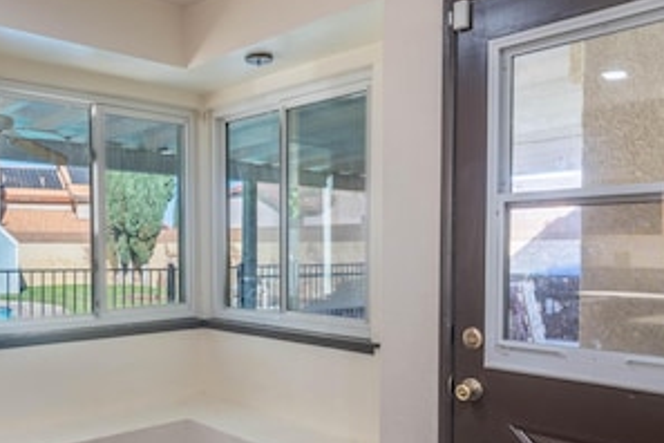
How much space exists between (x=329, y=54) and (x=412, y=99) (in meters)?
0.93

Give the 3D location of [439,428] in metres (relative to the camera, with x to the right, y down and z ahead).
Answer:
(0.33, 0.67, 2.04)

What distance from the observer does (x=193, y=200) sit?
356 centimetres

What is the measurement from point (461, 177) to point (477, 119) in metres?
0.18

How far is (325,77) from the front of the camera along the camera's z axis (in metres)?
3.04

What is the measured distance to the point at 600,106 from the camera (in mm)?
1797

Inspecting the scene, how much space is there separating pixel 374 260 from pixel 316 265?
1.23 feet

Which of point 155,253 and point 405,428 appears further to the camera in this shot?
point 155,253

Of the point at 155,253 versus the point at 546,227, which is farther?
the point at 155,253

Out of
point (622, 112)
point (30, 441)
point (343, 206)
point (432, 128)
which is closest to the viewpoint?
point (622, 112)

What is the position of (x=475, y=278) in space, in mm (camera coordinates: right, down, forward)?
(418, 180, 1973)

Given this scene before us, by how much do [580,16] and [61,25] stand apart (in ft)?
6.36

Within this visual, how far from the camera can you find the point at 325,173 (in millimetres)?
3103

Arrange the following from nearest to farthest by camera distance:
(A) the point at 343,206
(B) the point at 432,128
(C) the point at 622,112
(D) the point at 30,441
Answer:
(C) the point at 622,112 → (B) the point at 432,128 → (D) the point at 30,441 → (A) the point at 343,206

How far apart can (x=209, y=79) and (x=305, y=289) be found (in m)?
1.21

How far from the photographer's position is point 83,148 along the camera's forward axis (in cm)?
310

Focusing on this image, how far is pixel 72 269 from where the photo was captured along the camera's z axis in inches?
119

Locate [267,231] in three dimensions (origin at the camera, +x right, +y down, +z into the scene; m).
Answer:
(-0.36, 0.06, 3.31)

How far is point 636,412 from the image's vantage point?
5.51 feet

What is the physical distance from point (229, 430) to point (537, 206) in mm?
1750

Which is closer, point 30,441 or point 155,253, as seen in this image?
point 30,441

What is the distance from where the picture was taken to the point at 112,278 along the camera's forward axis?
317 centimetres

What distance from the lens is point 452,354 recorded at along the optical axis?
201cm
